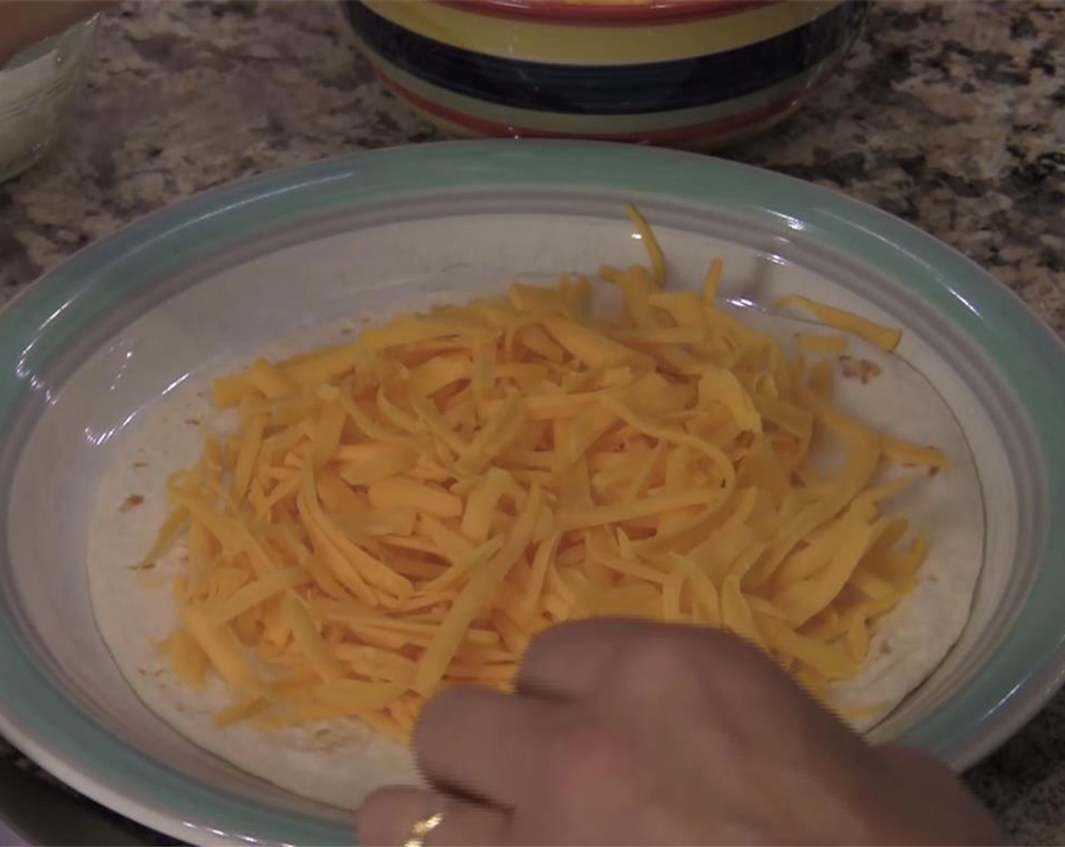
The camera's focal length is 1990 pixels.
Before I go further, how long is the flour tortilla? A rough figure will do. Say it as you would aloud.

Twenty centimetres

